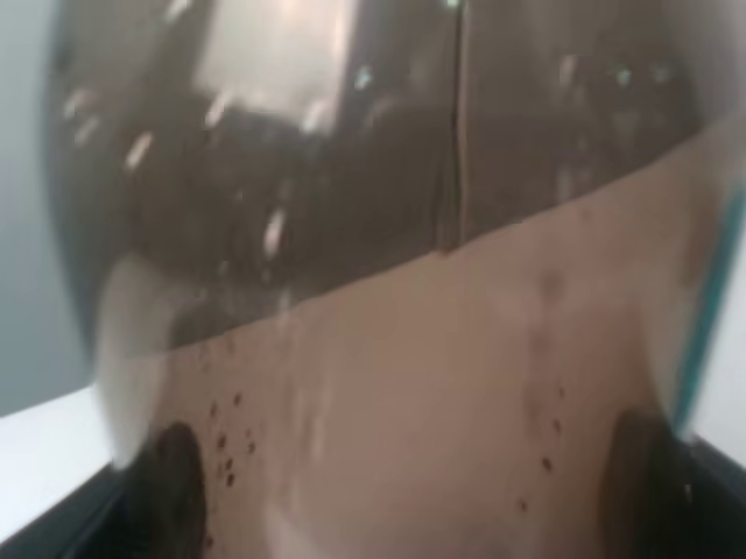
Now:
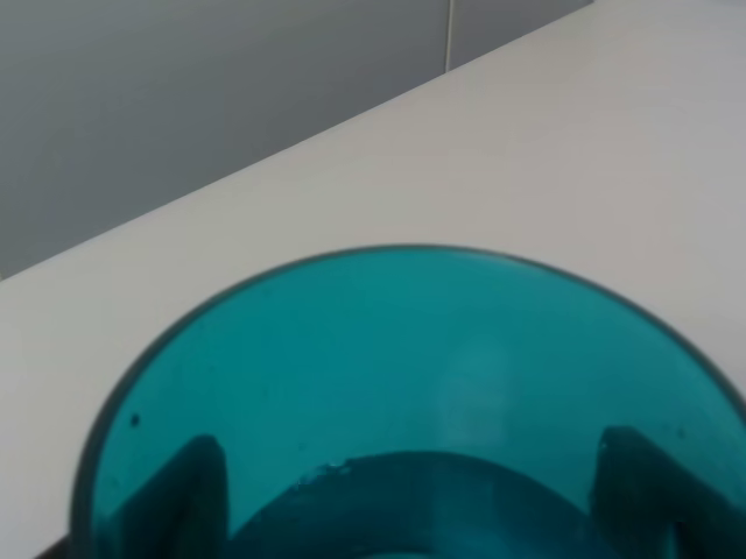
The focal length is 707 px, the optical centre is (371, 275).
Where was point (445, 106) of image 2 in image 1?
out of view
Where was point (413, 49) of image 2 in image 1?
out of view
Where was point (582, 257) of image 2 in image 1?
out of view
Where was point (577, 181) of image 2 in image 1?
out of view
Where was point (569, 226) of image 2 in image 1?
out of view
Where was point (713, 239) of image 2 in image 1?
out of view
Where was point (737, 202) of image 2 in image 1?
out of view
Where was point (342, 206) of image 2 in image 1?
out of view
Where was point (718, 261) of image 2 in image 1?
out of view
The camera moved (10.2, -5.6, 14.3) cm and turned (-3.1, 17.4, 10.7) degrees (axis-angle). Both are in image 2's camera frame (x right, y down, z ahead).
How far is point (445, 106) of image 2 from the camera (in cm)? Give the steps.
Match in image 1: out of view, so can't triangulate
Depth by eye ≈ 39.6 cm
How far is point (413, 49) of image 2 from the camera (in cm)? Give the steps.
Match in image 1: out of view, so can't triangulate
Depth by eye ≈ 54.6 cm
